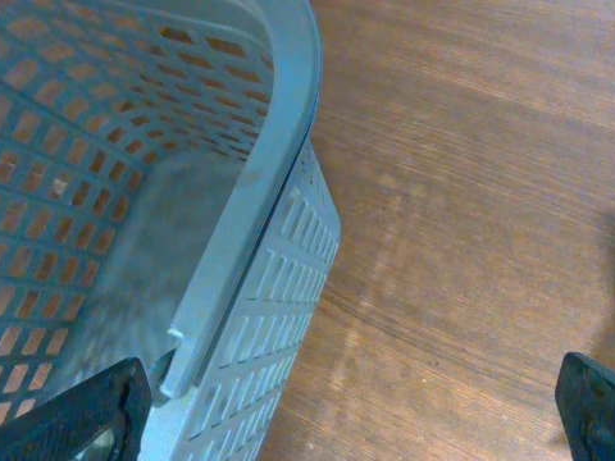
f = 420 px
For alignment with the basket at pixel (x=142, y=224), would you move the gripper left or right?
left
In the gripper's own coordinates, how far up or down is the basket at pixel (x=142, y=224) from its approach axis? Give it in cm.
down: 11.5 centimeters
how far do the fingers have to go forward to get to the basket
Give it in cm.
about 32.7 centimeters
